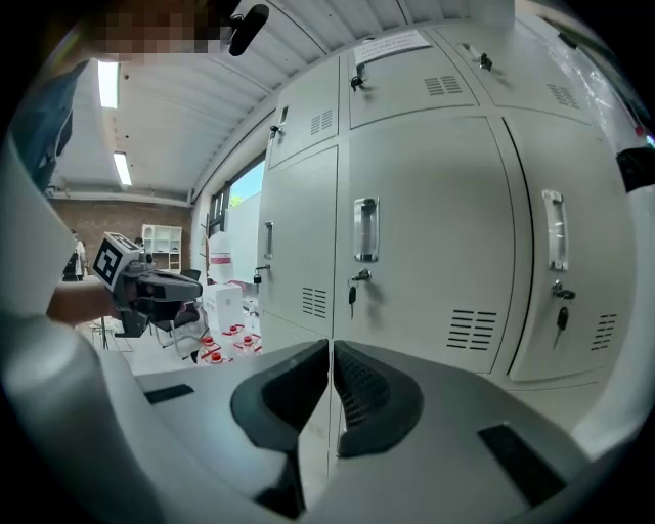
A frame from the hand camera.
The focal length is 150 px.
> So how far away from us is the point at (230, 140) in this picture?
Maybe 1734 millimeters.
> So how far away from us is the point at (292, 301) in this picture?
Maybe 382 millimeters.
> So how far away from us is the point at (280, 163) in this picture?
Maybe 410 millimeters.
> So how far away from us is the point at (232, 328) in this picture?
Maybe 1231 millimeters.
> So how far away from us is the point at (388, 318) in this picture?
Maybe 246 millimeters.
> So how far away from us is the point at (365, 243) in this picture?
Maybe 268 millimeters.
